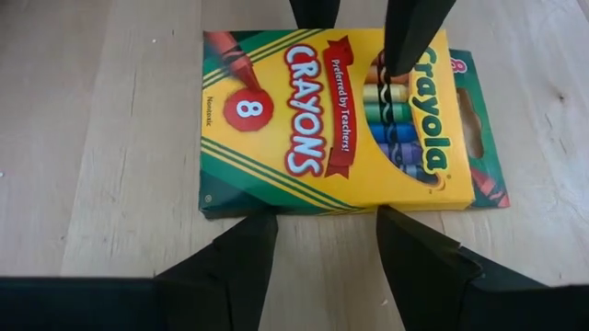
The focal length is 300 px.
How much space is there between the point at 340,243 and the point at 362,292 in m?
0.02

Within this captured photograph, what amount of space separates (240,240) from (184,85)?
7.7 centimetres

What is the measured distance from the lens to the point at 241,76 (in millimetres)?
111

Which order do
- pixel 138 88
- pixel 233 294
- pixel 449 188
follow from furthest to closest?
1. pixel 138 88
2. pixel 449 188
3. pixel 233 294

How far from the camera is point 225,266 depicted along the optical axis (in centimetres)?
6.3

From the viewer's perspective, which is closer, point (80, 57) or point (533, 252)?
point (533, 252)

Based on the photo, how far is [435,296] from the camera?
68 millimetres

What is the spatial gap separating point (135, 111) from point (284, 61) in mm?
63

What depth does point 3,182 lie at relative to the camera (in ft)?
0.35

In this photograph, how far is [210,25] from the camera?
0.433 ft

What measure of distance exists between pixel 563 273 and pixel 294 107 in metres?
0.11

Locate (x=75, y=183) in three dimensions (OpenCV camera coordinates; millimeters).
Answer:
(-82, 6, 109)

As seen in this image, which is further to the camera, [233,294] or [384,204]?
[384,204]

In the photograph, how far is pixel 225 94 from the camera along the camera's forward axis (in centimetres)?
10.9

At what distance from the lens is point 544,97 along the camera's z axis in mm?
122

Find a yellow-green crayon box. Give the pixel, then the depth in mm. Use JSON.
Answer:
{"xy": [321, 119], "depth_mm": 106}

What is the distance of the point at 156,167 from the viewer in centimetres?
11.1

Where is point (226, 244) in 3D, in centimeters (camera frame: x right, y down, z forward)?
(-1.7, 1.9, 7.3)
